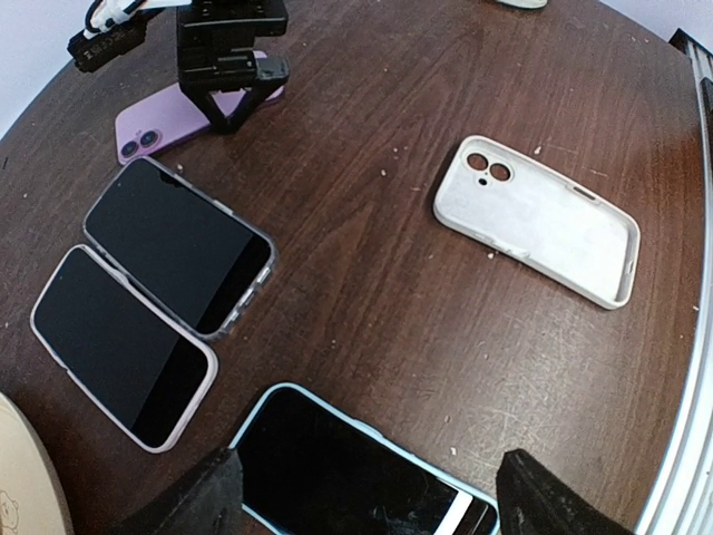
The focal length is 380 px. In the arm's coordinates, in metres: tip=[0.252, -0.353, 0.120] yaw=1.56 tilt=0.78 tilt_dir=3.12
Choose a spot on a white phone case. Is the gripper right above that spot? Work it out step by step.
White phone case: pixel (536, 216)
Where the gripper would land: (367, 444)
Error right in the image ≈ 0.114 m
Error up in the image ≈ 0.140 m
Image right, in the arm's axes = (cos(yaw), sin(yaw)) = (cos(1.56), sin(1.56)) = (0.011, 1.000)
Image up, in the arm's axes = (-sin(yaw), cos(yaw)) = (-1.000, 0.011)
Move = error right × image right + error up × image up = 0.114 × (0.011, 1.000) + 0.140 × (-1.000, 0.011) = (-0.139, 0.116) m
Goal = tip + move = (0.252, -0.353) + (-0.139, 0.116) = (0.113, -0.237) m
Length of the move = √((-0.139)² + 0.116²) = 0.181 m
Lined up (within 0.02 m)? 0.181 ≥ 0.02, so no
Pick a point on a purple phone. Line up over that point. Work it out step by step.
Purple phone: pixel (162, 119)
Where the gripper would land: (367, 444)
Error right in the image ≈ -0.168 m
Error up in the image ≈ 0.225 m
Image right, in the arm's axes = (cos(yaw), sin(yaw)) = (cos(1.56), sin(1.56)) = (0.011, 1.000)
Image up, in the arm's axes = (-sin(yaw), cos(yaw)) = (-1.000, 0.011)
Move = error right × image right + error up × image up = -0.168 × (0.011, 1.000) + 0.225 × (-1.000, 0.011) = (-0.227, -0.166) m
Goal = tip + move = (0.252, -0.353) + (-0.227, -0.166) = (0.025, -0.519) m
Length of the move = √((-0.227)² + (-0.166)²) = 0.281 m
Already lined up (within 0.02 m)? 0.281 ≥ 0.02, so no
